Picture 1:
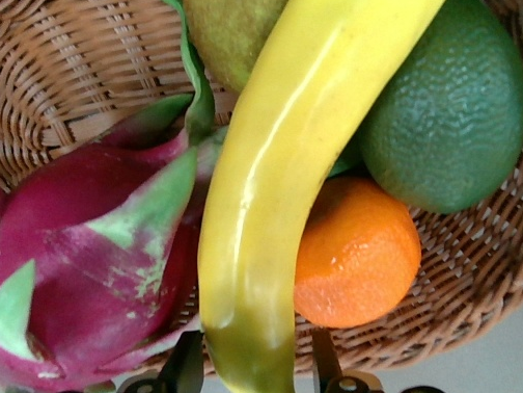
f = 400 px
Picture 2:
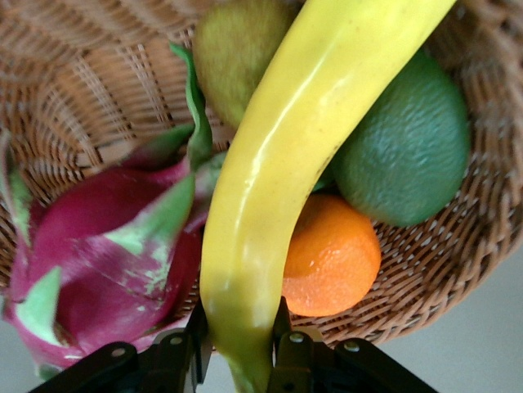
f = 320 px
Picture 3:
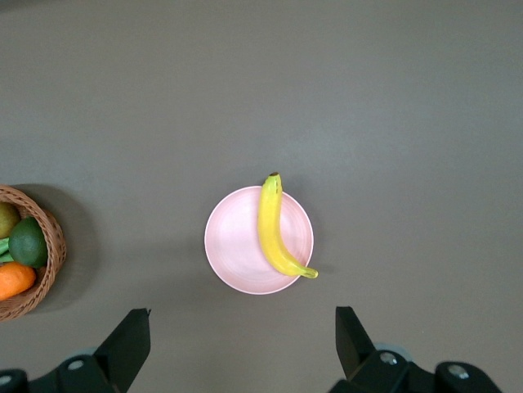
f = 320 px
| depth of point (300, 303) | 60.3 cm |
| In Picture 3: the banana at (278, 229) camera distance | 57.4 cm |
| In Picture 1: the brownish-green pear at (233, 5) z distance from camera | 14.0 cm |
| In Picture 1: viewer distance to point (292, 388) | 13.8 cm |
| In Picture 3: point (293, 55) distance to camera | 58.3 cm |
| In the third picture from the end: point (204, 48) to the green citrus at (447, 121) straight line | 9.1 cm |
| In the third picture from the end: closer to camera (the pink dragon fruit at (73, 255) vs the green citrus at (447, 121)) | the green citrus |
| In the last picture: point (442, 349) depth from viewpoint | 59.8 cm |
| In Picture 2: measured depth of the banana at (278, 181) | 10.6 cm |
